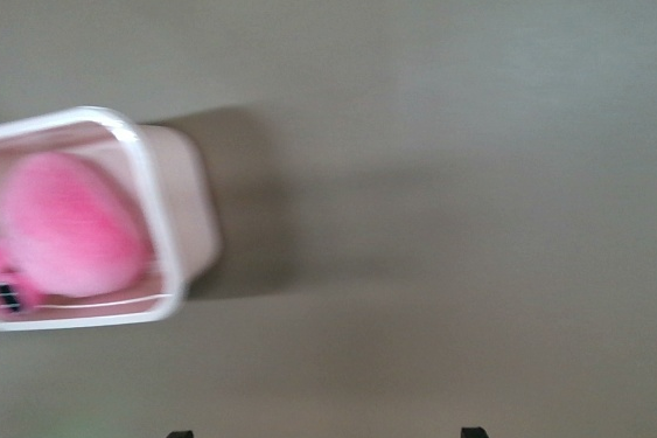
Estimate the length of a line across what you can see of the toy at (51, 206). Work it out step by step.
Real span ≈ 17.4 cm
Edge pixels: (39, 153), (73, 297)
Span in pixels = √((73 - 39)² + (297 - 153)²) = 148 px
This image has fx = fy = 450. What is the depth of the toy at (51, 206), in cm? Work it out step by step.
Depth = focal length × real span / span in pixels = 450 × 17.4 / 148 = 52.9 cm
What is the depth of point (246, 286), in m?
0.64
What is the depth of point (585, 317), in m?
0.55
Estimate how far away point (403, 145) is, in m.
0.53
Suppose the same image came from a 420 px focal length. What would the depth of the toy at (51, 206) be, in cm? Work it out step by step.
Depth = focal length × real span / span in pixels = 420 × 17.4 / 148 = 49.4 cm
